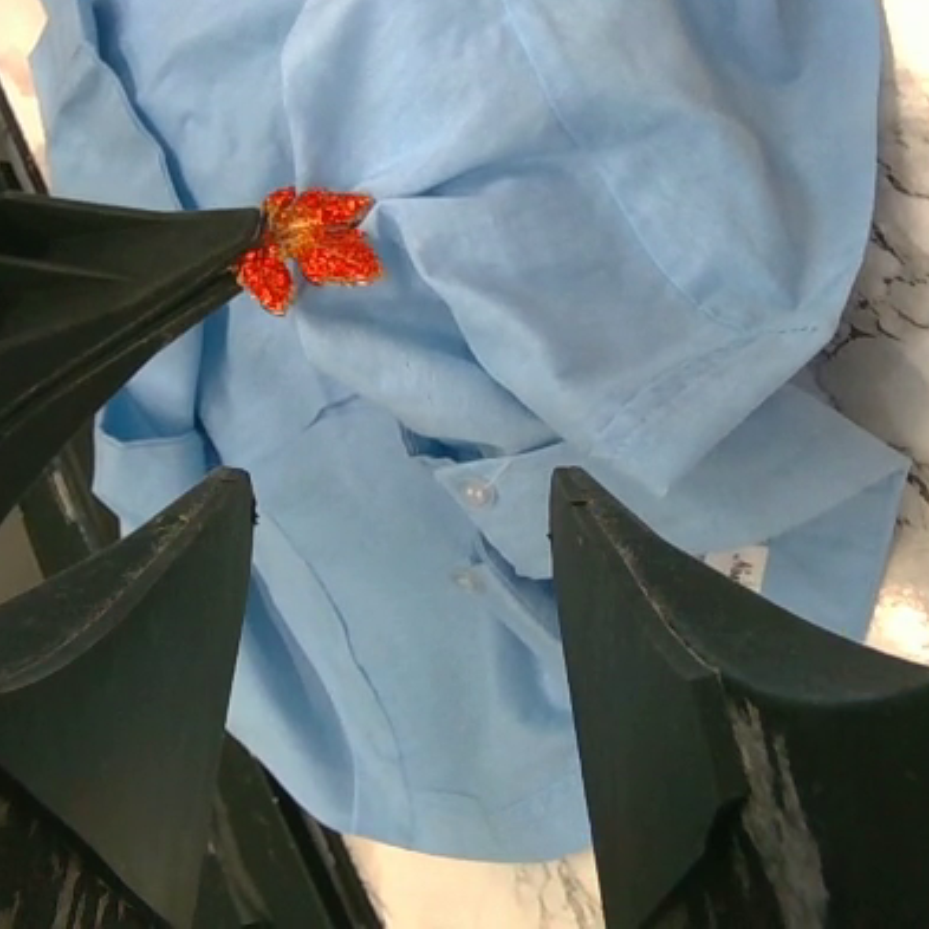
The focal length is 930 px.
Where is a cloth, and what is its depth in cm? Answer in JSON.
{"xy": [563, 24], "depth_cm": 24.6}
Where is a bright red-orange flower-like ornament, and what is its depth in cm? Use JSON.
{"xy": [313, 225], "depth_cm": 24.8}
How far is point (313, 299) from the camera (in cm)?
25.4
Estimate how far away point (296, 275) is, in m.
0.248
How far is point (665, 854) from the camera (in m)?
0.077
